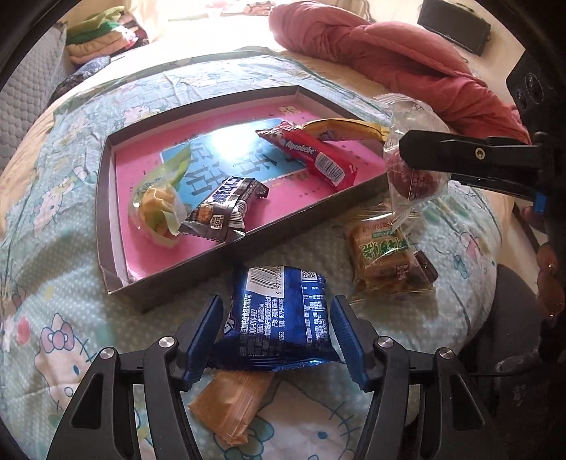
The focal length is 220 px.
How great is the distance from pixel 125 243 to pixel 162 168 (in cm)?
7.4

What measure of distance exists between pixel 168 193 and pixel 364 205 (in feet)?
0.56

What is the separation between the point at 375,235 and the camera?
0.477ft

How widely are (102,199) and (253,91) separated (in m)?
0.25

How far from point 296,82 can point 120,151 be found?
1.259ft

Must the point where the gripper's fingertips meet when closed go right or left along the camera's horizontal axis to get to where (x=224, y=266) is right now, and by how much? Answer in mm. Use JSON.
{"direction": "left", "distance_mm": 35}

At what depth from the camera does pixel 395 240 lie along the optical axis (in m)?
0.14

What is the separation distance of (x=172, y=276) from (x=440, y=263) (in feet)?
0.74

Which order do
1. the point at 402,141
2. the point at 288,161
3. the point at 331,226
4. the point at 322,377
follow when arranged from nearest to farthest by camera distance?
the point at 402,141 < the point at 322,377 < the point at 331,226 < the point at 288,161

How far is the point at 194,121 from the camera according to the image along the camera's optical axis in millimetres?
247

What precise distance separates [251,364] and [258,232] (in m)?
0.07

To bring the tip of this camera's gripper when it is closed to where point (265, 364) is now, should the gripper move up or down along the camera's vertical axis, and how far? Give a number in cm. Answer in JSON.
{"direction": "down", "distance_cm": 2.1}

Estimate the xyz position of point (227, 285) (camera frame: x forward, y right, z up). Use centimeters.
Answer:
(14.2, -3.4, -2.8)

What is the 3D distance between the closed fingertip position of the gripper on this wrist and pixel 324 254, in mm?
54

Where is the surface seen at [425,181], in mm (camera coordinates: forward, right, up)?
(87, 72, 30)

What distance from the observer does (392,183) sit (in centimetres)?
10.3

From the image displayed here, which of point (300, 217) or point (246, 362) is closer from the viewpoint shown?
point (246, 362)

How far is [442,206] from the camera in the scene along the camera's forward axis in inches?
8.03

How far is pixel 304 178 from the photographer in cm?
20.1

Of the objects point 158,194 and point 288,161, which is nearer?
point 158,194

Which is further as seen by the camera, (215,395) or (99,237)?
(99,237)

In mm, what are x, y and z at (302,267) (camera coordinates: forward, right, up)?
(155, 17, -18)

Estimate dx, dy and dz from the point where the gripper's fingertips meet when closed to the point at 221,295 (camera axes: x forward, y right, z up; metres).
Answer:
(0.007, -0.037, 0.000)

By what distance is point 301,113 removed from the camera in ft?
0.93

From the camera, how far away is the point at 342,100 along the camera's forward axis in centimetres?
35.9

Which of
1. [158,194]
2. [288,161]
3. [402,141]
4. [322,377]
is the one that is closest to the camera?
[402,141]

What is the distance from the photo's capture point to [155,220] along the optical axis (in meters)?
0.13
